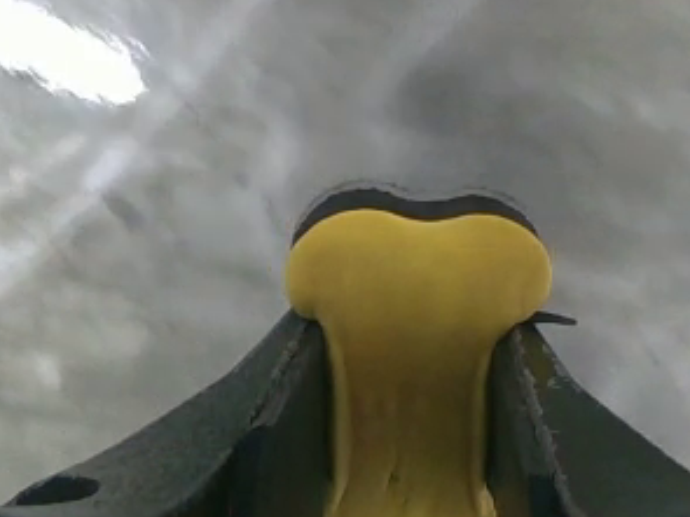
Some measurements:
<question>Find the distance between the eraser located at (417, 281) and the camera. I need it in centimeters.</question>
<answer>12.7 centimetres.</answer>
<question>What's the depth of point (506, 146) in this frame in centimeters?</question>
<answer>19.3 centimetres.</answer>
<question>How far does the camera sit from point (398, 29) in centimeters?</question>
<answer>18.1 centimetres.</answer>
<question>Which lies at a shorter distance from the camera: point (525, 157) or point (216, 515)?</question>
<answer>Point (216, 515).</answer>
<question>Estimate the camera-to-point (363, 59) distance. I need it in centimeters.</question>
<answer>18.3 centimetres.</answer>
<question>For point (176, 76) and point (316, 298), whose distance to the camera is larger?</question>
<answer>Point (176, 76).</answer>
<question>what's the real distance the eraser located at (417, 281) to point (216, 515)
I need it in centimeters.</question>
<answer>5.9 centimetres.</answer>
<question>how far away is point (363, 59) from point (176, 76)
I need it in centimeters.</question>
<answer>3.7 centimetres.</answer>
